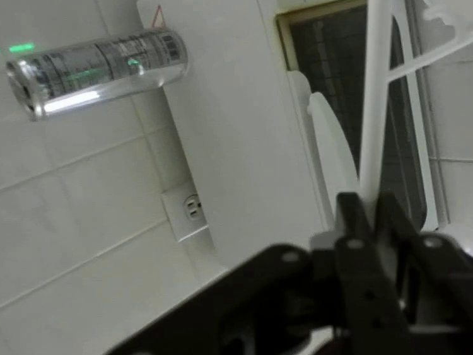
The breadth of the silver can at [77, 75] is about 0.054 meters.
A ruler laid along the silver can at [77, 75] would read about 0.161 meters.
